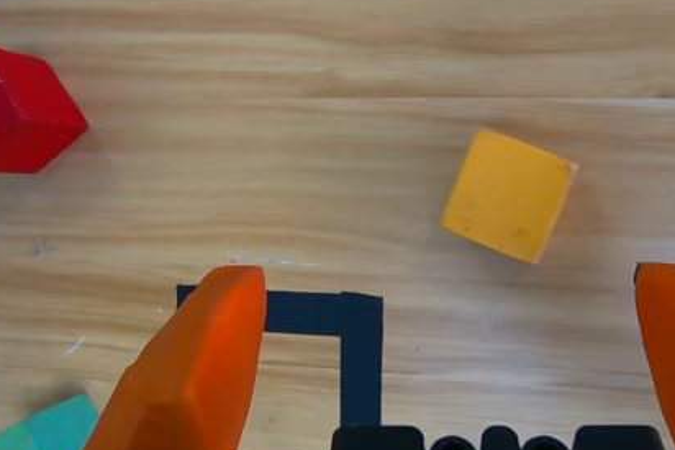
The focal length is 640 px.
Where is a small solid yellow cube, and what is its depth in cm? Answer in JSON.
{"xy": [511, 187], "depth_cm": 23.4}
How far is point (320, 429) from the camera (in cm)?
30.1
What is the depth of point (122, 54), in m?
0.302
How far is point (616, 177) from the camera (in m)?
0.264
